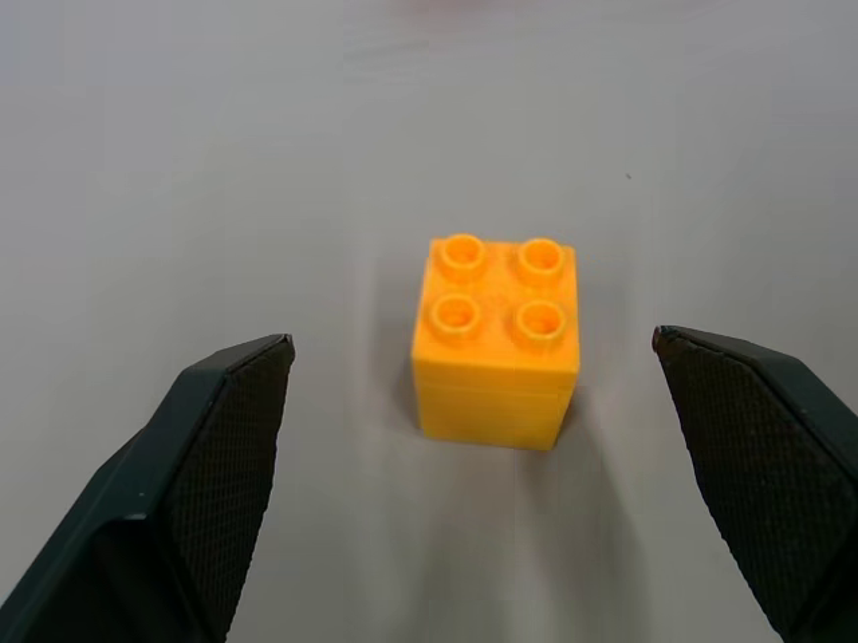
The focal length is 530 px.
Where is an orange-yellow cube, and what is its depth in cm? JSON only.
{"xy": [496, 355], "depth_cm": 10.6}
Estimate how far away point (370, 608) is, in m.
0.12
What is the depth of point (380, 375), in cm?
14.3
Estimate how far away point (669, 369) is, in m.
0.10
